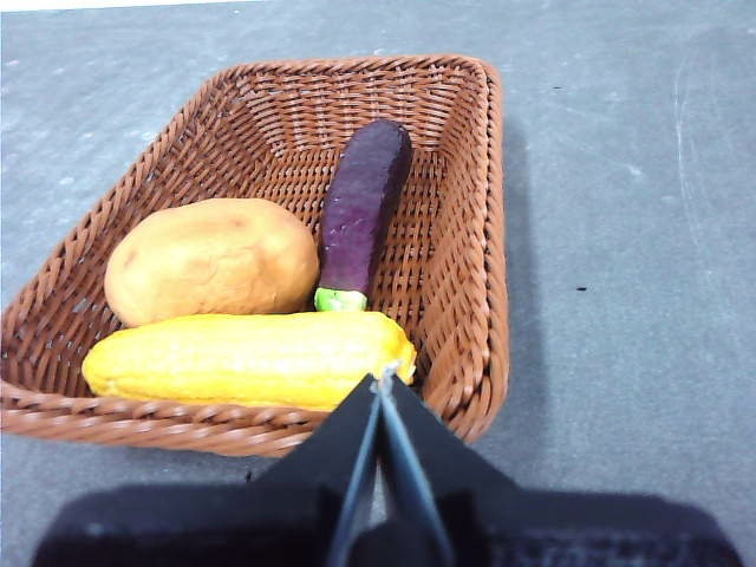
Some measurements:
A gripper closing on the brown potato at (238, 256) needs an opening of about 51 millimeters.
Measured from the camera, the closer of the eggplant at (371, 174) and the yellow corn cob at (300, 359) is the yellow corn cob.
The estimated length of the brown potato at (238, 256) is 88 millimeters.
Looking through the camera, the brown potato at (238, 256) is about 224 millimeters away.
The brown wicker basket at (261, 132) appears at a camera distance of 382 millimeters.
